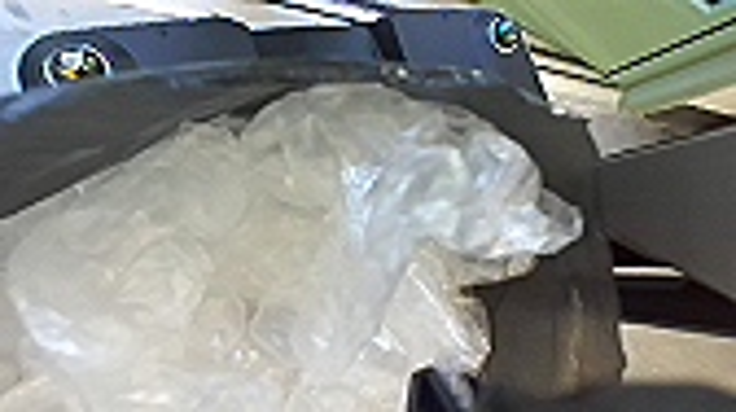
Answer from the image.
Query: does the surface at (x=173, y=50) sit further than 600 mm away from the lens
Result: no
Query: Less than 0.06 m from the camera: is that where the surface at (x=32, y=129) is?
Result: no
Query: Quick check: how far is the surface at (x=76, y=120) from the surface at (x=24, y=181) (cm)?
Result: 5.0
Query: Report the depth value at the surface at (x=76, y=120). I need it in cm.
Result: 15.8
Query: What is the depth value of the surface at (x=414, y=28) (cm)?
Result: 56.1
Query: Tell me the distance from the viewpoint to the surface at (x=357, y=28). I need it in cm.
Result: 57.1
